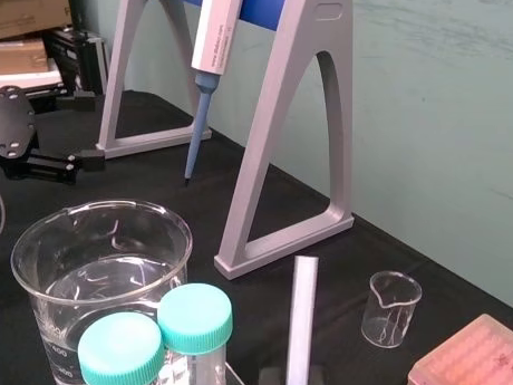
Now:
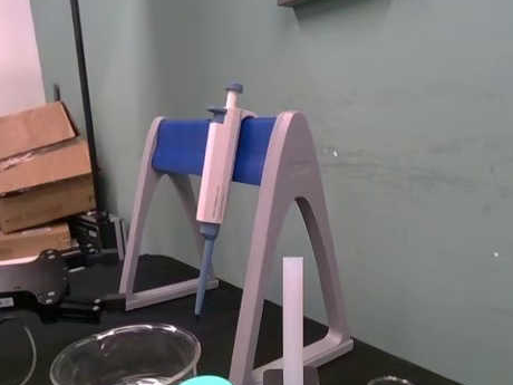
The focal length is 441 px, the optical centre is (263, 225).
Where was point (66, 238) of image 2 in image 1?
[41, 57]
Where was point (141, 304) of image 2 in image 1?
[124, 152]
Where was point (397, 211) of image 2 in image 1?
[421, 71]
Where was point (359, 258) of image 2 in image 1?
[367, 119]
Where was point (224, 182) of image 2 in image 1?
[229, 20]
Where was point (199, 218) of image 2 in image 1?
[195, 64]
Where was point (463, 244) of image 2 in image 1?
[487, 120]
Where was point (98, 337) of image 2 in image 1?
[71, 212]
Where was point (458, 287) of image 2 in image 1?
[469, 165]
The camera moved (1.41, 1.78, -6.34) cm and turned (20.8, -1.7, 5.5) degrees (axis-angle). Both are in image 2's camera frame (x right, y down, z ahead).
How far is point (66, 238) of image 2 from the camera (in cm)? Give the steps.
Same point in image 1: (41, 57)
Lens distortion: small
Without the rotation = (41, 57) rotated by (-20.8, 1.7, -5.5) degrees = (63, 245)
Shift in y = 245 - 238 = 7 px, too small to triangulate
Depth ≈ 172.2 cm
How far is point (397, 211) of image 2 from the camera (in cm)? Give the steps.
Same point in image 1: (421, 71)
Lens distortion: small
Without the rotation = (421, 71) rotated by (-20.8, 1.7, -5.5) degrees = (418, 222)
Shift in x = 418 - 397 = 21 px
Pixels from centre = 418 - 263 = 155 px
Depth = (focal length * move right - pixels from centre * move ahead) / shift = (441 * 1.41 - 155 * (-6.34)) / 21 = (621.81 - (-982.7)) / 21 = 1604.51 / 21 = 76.4 cm
